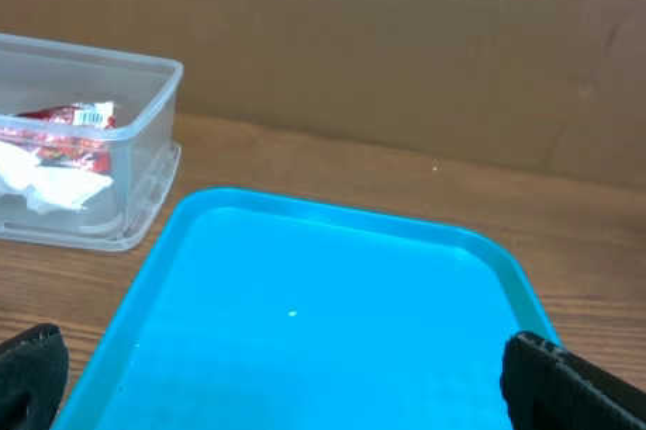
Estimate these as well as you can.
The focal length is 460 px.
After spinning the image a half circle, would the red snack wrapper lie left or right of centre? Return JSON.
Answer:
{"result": "right"}
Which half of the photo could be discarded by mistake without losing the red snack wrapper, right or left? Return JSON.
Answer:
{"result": "right"}
